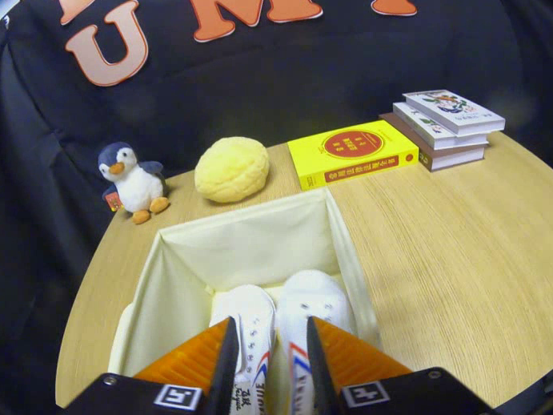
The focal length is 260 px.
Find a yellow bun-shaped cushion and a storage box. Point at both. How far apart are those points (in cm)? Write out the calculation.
Yellow bun-shaped cushion: at (230, 175), depth ≈ 51.0 cm
Storage box: at (277, 238), depth ≈ 28.3 cm
Difference in the image plane ≈ 14.6 cm
Depth difference = 51.0 - 28.3 = 22.7 cm
Distance = sqrt(difference in the image plane^2 + depth difference^2) = sqrt(14.6^2 + 22.7^2) = 27.0 cm
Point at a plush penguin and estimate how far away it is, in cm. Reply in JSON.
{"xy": [138, 179], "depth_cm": 58.3}
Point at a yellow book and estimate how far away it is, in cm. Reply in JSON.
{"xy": [358, 150], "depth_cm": 53.0}
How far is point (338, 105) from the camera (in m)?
0.702
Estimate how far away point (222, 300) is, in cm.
33.5
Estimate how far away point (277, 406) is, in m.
0.210
